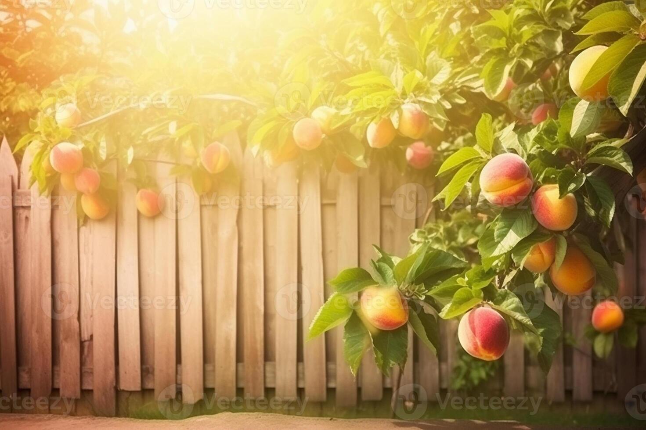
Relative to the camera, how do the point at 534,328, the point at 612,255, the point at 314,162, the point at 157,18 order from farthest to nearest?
the point at 157,18 → the point at 314,162 → the point at 612,255 → the point at 534,328

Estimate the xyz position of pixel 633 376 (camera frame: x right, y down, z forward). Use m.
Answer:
(2.13, 1.11, 3.95)

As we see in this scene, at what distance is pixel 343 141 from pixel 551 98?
1.13m

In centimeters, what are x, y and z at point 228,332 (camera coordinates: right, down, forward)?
(-65, 81, 397)

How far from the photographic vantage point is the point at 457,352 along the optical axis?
3.89 m

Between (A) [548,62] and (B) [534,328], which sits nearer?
(B) [534,328]

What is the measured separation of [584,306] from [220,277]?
252cm

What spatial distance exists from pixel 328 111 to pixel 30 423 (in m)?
2.88

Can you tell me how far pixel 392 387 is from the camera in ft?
12.8

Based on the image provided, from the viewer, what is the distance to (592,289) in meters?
3.92

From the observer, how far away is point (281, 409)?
12.8 feet

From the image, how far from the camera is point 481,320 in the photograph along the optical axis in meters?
1.96

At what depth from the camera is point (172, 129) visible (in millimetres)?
3590

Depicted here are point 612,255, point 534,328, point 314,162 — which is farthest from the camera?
point 314,162

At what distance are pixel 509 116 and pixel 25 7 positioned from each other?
12.9 feet

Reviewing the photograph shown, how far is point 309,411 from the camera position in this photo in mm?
3908

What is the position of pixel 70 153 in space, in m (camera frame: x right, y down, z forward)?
(-1.59, -0.39, 3.62)

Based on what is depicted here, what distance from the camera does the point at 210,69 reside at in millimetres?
3795

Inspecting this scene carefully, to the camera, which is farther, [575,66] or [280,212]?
[280,212]

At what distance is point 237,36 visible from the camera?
12.9ft

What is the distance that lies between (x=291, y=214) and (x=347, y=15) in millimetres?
1378

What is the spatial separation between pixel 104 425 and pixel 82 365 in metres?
0.61
